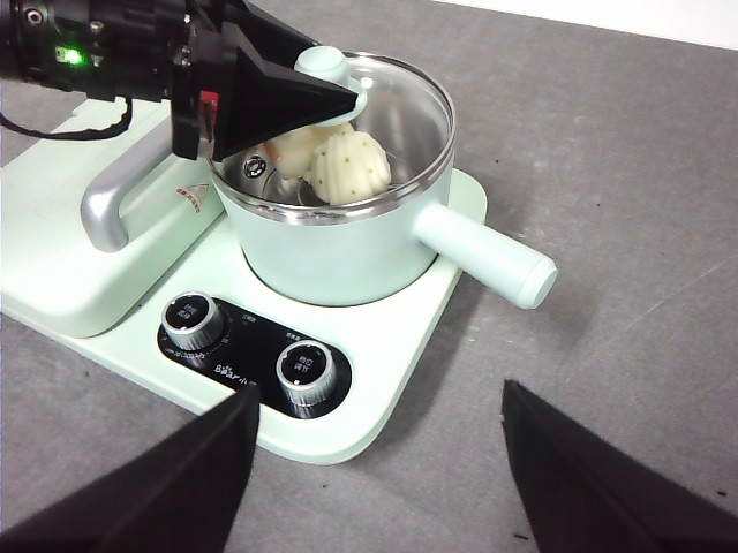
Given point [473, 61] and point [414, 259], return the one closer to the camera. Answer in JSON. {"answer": "point [414, 259]"}
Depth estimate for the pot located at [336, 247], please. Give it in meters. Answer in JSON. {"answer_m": 0.299}
